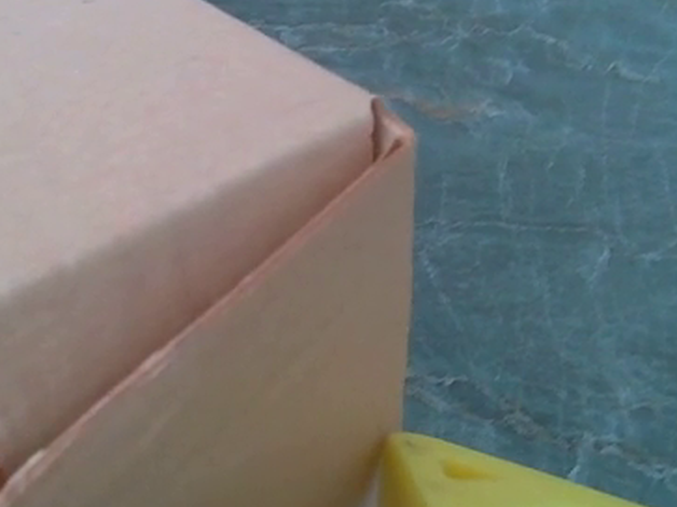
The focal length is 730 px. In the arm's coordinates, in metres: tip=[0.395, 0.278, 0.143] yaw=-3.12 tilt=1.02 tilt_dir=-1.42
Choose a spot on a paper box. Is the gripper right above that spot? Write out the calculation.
Paper box: pixel (133, 219)
Spot straight below the gripper: (245, 467)
Offset right in the picture ~ 0.001 m
Offset up in the picture ~ 0.008 m
Picture right, in the arm's axes = (cos(yaw), sin(yaw)) = (cos(-3.12), sin(-3.12)) = (-1.000, -0.022)
Picture up, in the arm's axes = (-sin(yaw), cos(yaw)) = (0.022, -1.000)
Move = offset right * picture right + offset up * picture up = 0.001 * (-1.000, -0.022) + 0.008 * (0.022, -1.000) = (-0.001, -0.008) m
New position = tip + move = (0.395, 0.278) + (-0.001, -0.008) = (0.394, 0.270) m
Length of the move = sqrt((-0.001)**2 + (-0.008)**2) = 0.008 m
Lined up (within 0.02 m)? 0.008 < 0.02, so yes
